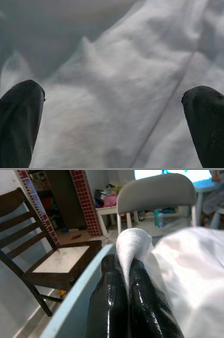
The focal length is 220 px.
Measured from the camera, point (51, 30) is 15.4cm away.
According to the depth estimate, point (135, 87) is 14.3cm from the camera.
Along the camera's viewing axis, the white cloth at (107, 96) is 14.3cm out.
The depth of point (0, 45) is 16.1cm.
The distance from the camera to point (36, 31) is 15.5cm.
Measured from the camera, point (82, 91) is 14.9cm away.
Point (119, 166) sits 14.0cm from the camera.
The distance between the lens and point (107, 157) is 14.1cm.
